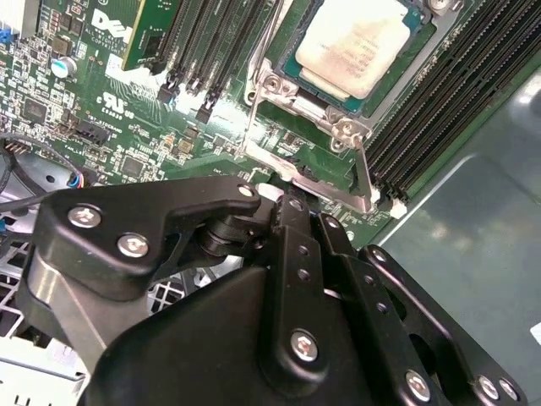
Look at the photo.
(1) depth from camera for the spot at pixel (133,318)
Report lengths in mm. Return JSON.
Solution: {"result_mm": 67}
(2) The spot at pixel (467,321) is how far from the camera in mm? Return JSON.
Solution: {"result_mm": 149}
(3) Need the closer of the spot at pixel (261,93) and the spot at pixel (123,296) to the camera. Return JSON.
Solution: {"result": "spot at pixel (123,296)"}
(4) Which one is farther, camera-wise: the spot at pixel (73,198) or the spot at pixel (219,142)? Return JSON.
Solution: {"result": "spot at pixel (219,142)"}
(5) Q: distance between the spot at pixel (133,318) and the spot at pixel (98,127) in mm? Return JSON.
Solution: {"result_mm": 155}
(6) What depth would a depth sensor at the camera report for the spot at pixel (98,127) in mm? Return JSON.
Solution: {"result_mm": 189}
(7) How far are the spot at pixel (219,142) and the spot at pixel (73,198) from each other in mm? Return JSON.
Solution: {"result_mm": 126}
